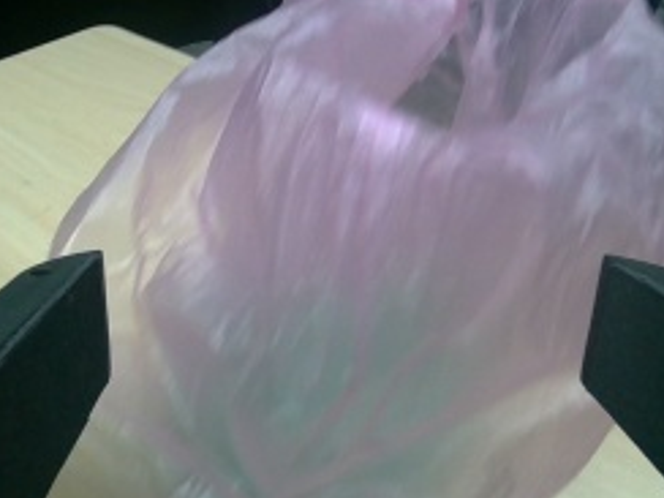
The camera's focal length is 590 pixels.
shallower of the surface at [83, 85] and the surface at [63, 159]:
surface at [63, 159]
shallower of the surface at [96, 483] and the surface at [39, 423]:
surface at [39, 423]
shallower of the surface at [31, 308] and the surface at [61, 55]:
surface at [31, 308]
